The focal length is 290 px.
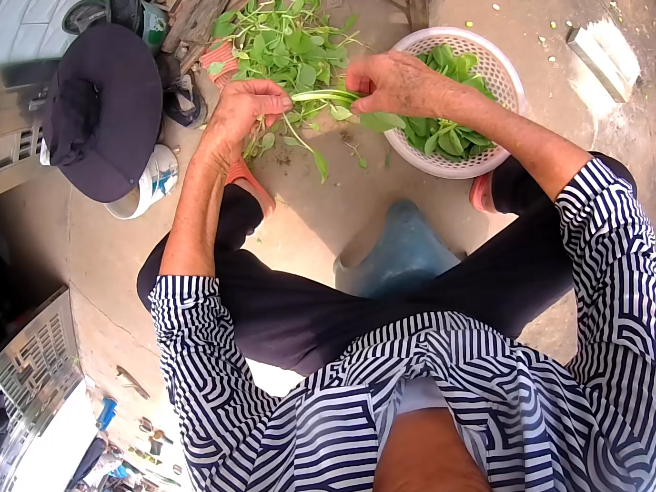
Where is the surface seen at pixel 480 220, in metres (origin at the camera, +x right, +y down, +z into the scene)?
(0.379, -0.064, 0.656)

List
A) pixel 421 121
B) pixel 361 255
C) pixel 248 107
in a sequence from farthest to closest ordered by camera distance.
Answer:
pixel 361 255
pixel 421 121
pixel 248 107

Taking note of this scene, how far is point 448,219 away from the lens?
26.31 inches

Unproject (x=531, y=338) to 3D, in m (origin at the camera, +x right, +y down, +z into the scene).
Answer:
(0.786, 0.361, 0.895)

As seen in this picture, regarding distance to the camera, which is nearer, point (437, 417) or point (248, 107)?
point (437, 417)

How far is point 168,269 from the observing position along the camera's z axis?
275 millimetres

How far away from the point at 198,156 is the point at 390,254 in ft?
1.263

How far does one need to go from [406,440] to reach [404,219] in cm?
47.6

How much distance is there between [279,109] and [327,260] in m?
0.506

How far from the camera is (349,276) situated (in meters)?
0.628

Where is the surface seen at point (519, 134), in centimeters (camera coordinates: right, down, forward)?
(16.3, -9.7, 19.8)

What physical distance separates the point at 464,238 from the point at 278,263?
0.495m

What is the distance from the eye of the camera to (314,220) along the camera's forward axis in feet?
2.359

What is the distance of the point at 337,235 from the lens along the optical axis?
2.395 ft

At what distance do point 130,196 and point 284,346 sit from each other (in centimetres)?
63.1

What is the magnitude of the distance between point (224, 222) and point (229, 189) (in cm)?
13.0

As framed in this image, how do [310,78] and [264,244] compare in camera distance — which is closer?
[310,78]

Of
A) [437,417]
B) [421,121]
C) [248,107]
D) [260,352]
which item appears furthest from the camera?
[421,121]

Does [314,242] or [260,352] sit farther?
[314,242]

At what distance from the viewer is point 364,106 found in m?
0.283

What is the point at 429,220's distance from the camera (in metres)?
0.675

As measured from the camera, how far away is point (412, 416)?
0.192 meters

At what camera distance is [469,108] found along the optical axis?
0.708 ft
